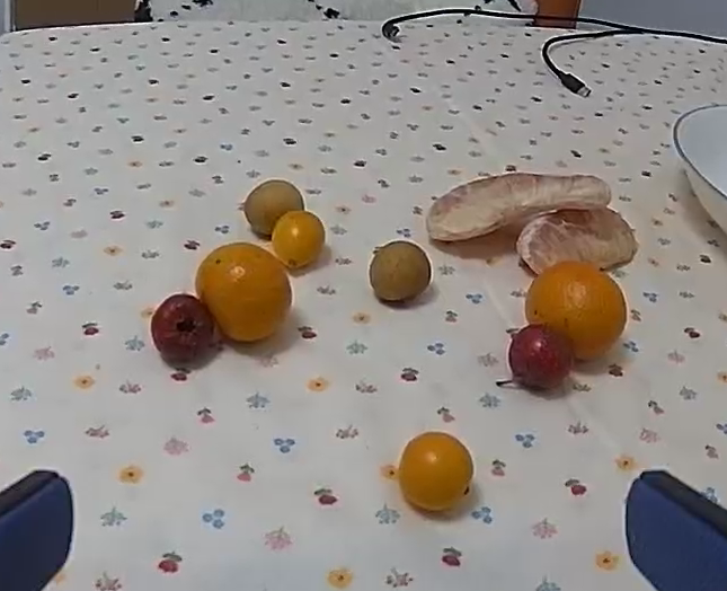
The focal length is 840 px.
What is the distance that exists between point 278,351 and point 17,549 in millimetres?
224

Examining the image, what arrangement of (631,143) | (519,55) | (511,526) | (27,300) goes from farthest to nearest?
(519,55) > (631,143) > (27,300) > (511,526)

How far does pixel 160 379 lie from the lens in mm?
316

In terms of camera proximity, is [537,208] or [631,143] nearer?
[537,208]

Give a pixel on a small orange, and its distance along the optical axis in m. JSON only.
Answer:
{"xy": [434, 470], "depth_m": 0.268}

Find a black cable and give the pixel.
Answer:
(566,77)

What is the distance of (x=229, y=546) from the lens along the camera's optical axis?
257mm

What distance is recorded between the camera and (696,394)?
340mm

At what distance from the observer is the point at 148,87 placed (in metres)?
0.535

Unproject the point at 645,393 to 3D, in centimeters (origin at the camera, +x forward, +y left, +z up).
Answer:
(33.8, -11.8, -4.1)

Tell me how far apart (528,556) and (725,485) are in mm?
91

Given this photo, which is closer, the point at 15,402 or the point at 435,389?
the point at 15,402

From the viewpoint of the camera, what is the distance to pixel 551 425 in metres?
0.317

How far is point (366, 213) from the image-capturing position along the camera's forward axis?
0.430 meters

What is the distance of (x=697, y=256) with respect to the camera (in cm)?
43.1

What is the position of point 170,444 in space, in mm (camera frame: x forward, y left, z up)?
(289, 68, -53)

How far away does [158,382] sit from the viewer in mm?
314

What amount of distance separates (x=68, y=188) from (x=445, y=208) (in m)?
0.196

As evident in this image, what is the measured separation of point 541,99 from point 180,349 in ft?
1.214
